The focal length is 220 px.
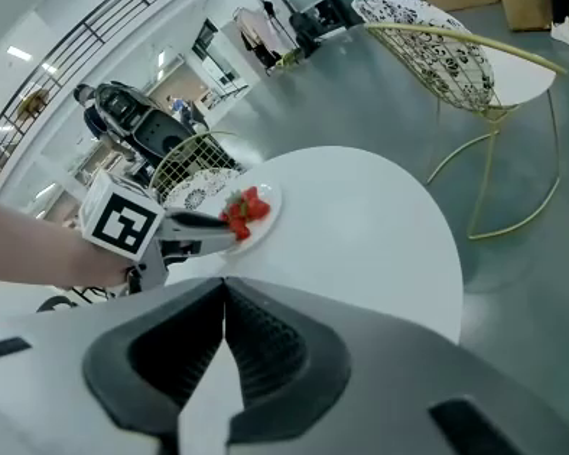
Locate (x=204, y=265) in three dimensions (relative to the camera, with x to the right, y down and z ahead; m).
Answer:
(-0.130, 0.066, 0.352)

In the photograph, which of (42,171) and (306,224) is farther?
(42,171)

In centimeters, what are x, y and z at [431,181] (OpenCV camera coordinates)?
(68.1, -17.9, 95.0)

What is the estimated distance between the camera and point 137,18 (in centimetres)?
224.4

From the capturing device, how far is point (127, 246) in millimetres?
188

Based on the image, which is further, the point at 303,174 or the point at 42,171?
the point at 42,171

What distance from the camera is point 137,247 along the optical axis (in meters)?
0.20

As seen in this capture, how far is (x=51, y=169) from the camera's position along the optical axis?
2678 mm

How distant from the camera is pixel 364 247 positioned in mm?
226

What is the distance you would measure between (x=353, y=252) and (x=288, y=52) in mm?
4541

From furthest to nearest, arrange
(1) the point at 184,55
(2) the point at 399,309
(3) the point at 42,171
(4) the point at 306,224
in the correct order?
(1) the point at 184,55 > (3) the point at 42,171 > (4) the point at 306,224 > (2) the point at 399,309

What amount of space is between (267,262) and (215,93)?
208.88 inches

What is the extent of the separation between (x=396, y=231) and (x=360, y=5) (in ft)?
1.66

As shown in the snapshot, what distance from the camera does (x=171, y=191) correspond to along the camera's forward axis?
87.8 cm

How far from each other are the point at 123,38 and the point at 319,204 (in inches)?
191.38

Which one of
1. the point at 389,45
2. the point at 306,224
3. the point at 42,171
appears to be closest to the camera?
the point at 306,224

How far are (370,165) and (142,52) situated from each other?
5.03 meters

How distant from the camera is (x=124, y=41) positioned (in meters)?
2.35

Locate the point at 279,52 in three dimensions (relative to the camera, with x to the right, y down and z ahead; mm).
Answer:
(70, -3336, 3427)

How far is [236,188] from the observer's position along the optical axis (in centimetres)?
44.4

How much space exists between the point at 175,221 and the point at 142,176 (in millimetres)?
1987

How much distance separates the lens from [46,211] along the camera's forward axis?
2.97 meters

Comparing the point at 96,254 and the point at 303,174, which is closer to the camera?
the point at 96,254
